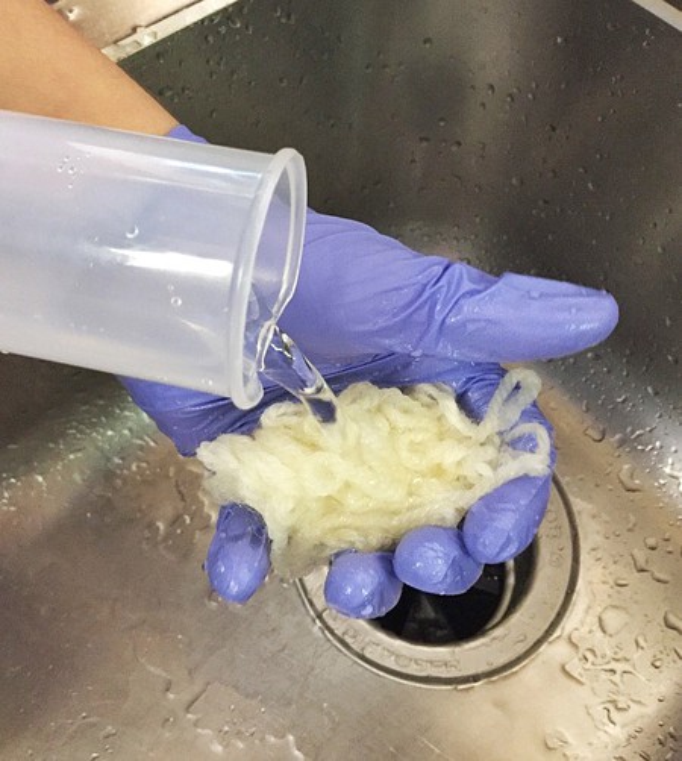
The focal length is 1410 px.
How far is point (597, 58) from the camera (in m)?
0.534
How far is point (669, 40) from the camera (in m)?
0.511
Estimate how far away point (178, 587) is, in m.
0.555
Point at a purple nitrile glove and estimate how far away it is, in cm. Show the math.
Pixel: (396, 346)
Edges: (232, 596), (491, 278)
Apparent size = √((491 − 232)² + (596 − 278)²) = 410 px
Real size ≈ 13.5 cm
Depth = focal length × real size / apparent size = 1410 × 13.5 / 410 = 46.4 cm
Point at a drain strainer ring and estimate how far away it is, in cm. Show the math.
Pixel: (491, 640)
Edges: (355, 658), (576, 579)
Apparent size = √((576 − 355)² + (658 − 579)²) = 235 px
Real size ≈ 8.9 cm
Depth = focal length × real size / apparent size = 1410 × 8.9 / 235 = 53.4 cm
